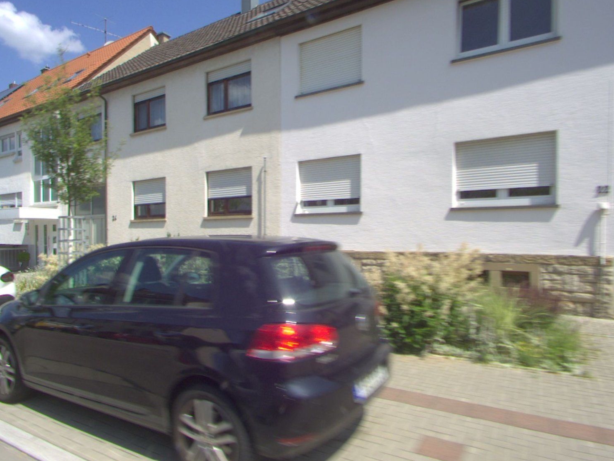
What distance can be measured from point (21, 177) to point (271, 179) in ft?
46.5

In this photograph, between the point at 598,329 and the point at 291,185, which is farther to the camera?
the point at 291,185

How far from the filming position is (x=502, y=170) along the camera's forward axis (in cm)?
827

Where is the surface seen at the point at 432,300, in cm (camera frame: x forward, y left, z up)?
(538, -162, -88)

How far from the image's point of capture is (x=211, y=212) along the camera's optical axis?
40.4 ft

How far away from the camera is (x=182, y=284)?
2.57 metres

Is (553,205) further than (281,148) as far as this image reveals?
No

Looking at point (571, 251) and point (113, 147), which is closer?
point (571, 251)

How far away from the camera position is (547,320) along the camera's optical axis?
5406mm

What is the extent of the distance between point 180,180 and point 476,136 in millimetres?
8650

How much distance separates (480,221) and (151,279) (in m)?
7.02

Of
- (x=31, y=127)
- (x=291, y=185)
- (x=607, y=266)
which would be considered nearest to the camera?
(x=31, y=127)

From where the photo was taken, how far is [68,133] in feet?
21.1

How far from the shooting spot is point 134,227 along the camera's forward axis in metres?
14.0

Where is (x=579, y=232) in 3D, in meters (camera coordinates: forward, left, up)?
(7.53, -4.83, -0.04)

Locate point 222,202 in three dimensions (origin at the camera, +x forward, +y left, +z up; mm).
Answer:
(12629, 2674, 827)

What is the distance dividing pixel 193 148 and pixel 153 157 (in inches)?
76.8

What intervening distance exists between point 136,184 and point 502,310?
12.5 m

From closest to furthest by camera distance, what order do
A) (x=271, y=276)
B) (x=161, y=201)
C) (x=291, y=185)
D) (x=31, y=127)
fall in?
(x=271, y=276), (x=31, y=127), (x=291, y=185), (x=161, y=201)

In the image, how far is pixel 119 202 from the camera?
568 inches

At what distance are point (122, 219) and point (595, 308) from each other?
13.7 m

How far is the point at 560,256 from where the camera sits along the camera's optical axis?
7606mm

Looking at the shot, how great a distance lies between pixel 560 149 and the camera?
25.3ft
